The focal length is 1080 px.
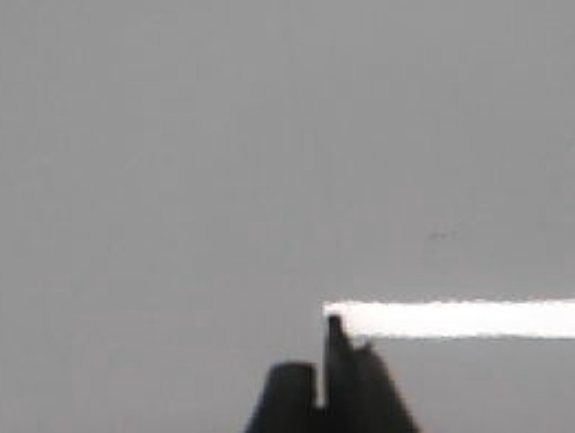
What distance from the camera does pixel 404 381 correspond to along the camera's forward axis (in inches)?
13.08

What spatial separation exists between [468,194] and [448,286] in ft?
0.096

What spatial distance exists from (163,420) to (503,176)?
0.130m

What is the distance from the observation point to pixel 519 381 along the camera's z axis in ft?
1.076

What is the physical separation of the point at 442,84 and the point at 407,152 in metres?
0.025

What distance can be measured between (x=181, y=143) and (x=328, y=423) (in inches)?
10.13

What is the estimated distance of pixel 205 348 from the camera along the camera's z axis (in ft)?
1.120

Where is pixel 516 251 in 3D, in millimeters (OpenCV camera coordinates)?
(71, 11, 333)

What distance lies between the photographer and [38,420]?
0.345 m

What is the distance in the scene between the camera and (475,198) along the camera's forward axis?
1.104ft

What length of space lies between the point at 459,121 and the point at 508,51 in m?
0.028

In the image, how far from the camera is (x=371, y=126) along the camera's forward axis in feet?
1.127

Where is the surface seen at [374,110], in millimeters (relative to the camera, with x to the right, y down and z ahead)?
(28, -34, 344)

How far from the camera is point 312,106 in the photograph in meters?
0.347

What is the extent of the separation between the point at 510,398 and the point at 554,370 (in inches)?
0.62

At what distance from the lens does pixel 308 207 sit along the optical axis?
343 mm

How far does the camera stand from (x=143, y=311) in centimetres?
34.5

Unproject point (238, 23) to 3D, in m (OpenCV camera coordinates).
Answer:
(-0.016, -0.064, 0.353)
